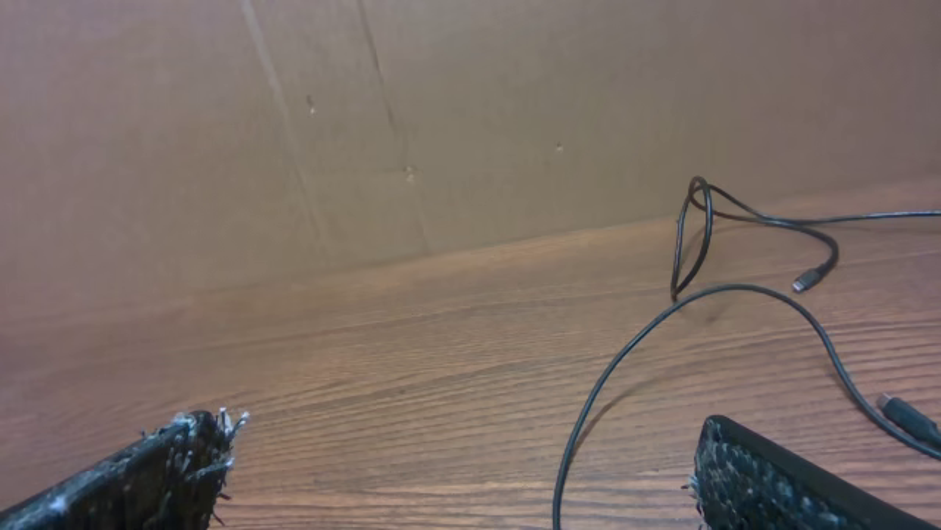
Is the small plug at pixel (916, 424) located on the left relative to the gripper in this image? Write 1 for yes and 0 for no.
0
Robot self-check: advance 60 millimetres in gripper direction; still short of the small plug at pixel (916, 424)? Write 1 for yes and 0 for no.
1
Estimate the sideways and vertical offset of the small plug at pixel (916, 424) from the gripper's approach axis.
250 millimetres to the right and 120 millimetres down
